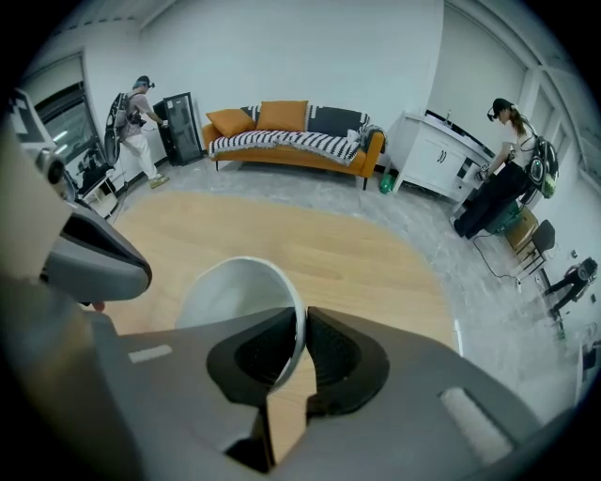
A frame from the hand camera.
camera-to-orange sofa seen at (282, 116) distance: 47 inches
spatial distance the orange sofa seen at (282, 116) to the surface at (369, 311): 68 inches
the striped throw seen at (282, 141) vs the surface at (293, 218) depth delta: 29 inches
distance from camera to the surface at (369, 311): 7 inches
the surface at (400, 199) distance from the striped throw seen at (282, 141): 48 inches
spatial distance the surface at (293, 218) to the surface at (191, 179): 71 inches
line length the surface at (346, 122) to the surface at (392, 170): 32 inches
